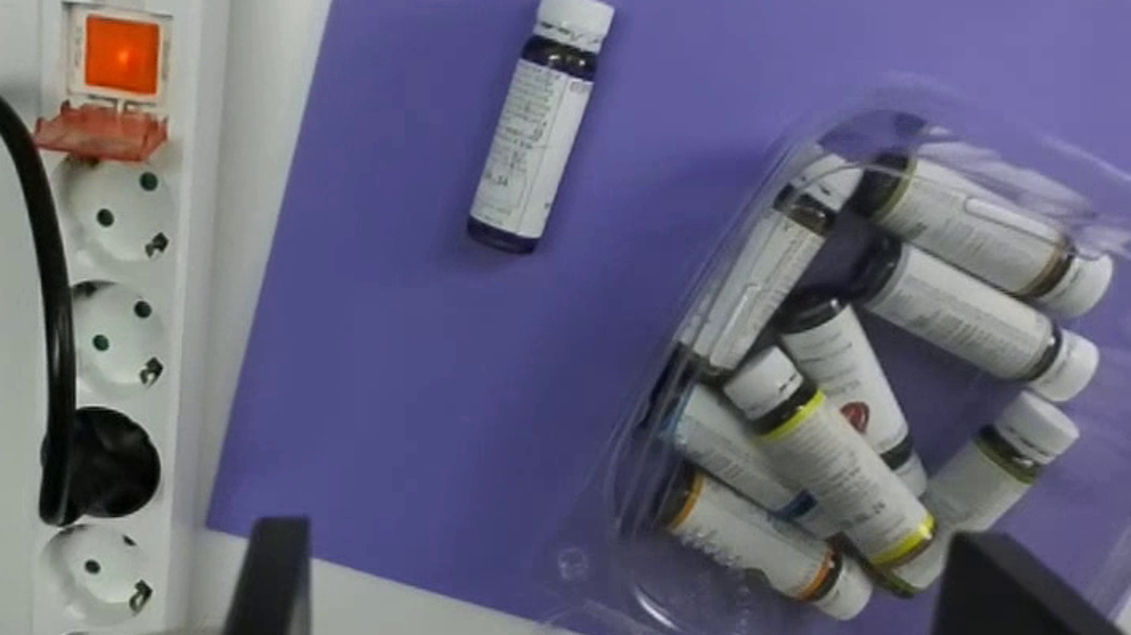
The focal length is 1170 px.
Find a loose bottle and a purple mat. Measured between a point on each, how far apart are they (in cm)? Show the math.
Loose bottle: at (532, 118), depth ~ 35.2 cm
Purple mat: at (405, 381), depth ~ 40.9 cm
Gap across the image ~ 8.6 cm
Depth gap = 40.9 - 35.2 = 5.7 cm
Distance = sqrt(gap across the image**2 + depth gap**2) = sqrt(8.6**2 + 5.7**2) = 10.3 cm
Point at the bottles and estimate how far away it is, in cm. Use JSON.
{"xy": [835, 476], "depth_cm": 37.3}
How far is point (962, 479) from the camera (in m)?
0.38
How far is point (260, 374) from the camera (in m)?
0.41
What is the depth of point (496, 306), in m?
0.40
